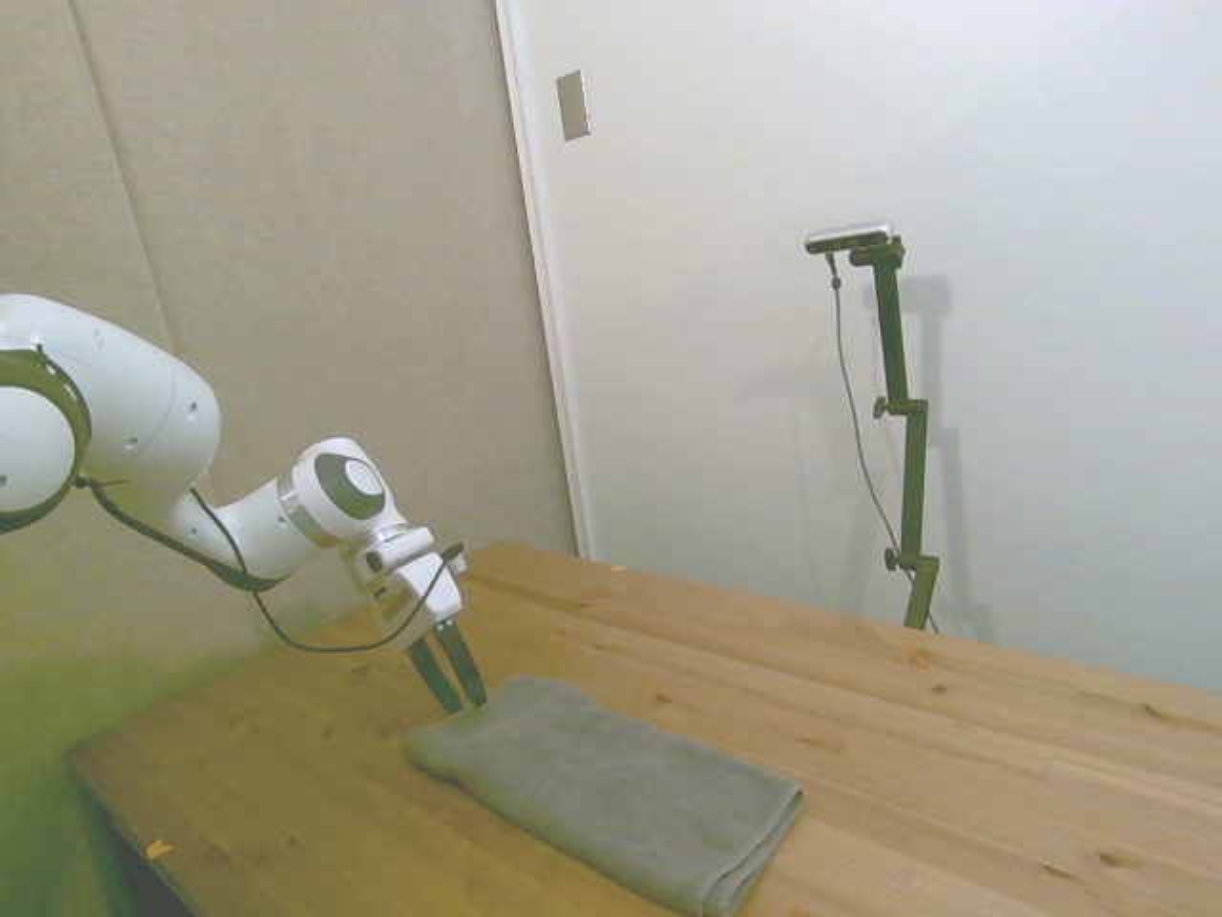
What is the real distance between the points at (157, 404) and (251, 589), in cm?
29.8
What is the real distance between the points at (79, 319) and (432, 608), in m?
0.415
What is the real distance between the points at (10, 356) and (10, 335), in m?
0.059
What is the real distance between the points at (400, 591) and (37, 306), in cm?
45.6
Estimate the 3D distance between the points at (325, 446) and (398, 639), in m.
0.247
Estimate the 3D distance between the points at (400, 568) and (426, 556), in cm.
3.1
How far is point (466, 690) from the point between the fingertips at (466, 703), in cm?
5.3
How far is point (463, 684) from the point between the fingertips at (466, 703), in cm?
5.5
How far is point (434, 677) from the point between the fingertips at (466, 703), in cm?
6.1
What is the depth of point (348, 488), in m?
0.782
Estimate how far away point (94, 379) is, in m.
0.515
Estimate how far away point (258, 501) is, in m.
0.780
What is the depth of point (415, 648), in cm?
90.6
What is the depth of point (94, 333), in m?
0.524
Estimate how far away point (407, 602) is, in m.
0.840
